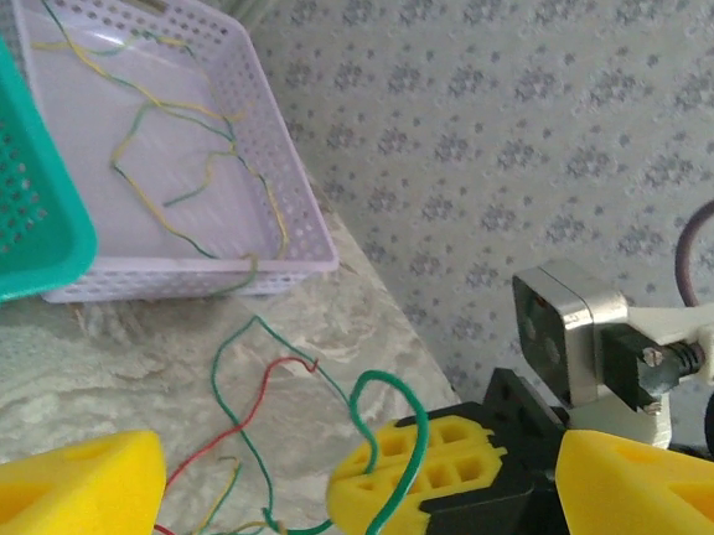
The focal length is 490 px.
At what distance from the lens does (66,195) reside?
0.283 metres

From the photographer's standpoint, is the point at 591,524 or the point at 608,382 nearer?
the point at 591,524

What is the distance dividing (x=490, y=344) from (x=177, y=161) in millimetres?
494

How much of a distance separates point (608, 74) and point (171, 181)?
499mm

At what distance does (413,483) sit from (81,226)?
233 mm

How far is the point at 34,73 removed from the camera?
13.29 inches

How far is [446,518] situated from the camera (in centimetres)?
15.9

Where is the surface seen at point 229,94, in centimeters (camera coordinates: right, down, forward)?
(-15.3, -20.7, 58.4)

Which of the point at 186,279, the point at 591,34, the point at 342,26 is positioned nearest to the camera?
the point at 186,279

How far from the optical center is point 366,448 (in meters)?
0.193

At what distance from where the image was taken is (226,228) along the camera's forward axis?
20.12 inches

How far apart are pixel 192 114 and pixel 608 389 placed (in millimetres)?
530

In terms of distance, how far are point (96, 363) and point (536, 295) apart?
0.318 metres

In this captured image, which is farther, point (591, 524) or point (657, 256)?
point (657, 256)

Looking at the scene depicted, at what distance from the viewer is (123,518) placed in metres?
0.079

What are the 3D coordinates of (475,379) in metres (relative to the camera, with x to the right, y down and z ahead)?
(0.182, 0.173, 0.748)

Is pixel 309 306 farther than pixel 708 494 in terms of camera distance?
Yes

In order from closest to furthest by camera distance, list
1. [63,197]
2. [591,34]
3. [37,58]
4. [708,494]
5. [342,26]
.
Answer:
[708,494] → [63,197] → [37,58] → [591,34] → [342,26]

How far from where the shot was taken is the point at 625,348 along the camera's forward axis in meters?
0.147

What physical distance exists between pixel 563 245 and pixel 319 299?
12.86 inches

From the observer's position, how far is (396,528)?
0.162 m

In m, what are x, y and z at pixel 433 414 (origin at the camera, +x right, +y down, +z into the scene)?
(0.032, 0.062, 0.205)

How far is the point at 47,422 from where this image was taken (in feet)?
1.020
